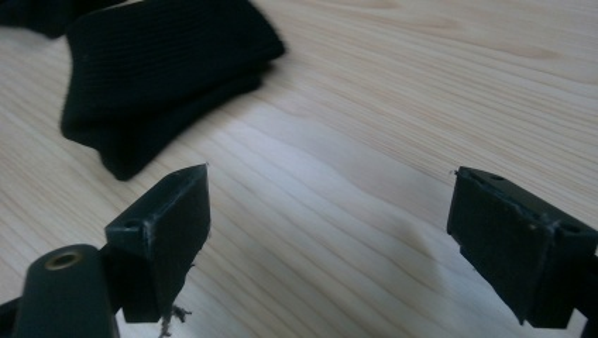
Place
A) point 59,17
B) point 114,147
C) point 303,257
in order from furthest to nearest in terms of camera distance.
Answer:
point 59,17
point 114,147
point 303,257

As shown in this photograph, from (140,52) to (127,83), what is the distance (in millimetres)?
17

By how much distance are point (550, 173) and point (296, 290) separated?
0.11 meters

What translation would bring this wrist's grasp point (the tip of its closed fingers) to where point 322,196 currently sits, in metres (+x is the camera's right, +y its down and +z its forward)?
(0.001, 0.005, 0.012)

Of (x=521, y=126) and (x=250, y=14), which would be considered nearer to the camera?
(x=521, y=126)

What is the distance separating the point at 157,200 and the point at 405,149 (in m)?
0.10

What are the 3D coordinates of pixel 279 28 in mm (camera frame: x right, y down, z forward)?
(-11, -80, 174)

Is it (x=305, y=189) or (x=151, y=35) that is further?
(x=151, y=35)

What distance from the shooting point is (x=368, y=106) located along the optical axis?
5.68 inches

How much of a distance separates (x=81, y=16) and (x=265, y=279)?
18.9 centimetres

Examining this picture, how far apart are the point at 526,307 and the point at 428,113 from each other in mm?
93

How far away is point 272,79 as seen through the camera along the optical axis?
0.512 ft

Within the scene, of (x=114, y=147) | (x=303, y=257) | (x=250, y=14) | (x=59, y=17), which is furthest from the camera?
(x=59, y=17)

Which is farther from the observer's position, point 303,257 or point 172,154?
point 172,154

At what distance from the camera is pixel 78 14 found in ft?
0.60

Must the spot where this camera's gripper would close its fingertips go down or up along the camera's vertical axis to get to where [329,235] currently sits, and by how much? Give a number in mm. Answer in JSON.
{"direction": "down", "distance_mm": 19}

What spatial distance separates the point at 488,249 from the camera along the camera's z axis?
0.08 metres

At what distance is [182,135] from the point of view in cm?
14.3

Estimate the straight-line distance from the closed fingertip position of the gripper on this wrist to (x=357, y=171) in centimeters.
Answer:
2.4

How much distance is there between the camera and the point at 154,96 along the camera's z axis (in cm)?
13.9

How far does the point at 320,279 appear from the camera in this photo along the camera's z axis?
0.360 ft

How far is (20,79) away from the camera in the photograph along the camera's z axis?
6.66 inches

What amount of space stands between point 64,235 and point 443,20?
212mm

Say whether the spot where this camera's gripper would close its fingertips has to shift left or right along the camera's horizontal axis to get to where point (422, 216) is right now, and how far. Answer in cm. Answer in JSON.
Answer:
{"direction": "right", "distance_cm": 3.9}

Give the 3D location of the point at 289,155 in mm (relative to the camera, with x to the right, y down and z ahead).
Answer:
(-4, -6, 135)

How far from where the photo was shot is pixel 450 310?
0.336 feet

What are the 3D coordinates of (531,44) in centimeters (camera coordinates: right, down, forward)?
(11.9, -6.4, 15.6)
